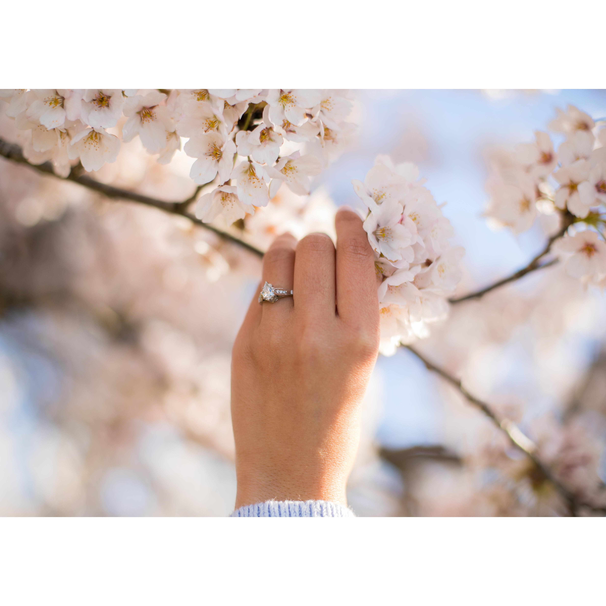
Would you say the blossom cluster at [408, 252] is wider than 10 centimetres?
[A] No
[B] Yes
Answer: [A] No
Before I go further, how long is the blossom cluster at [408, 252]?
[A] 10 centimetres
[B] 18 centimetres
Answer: [A] 10 centimetres
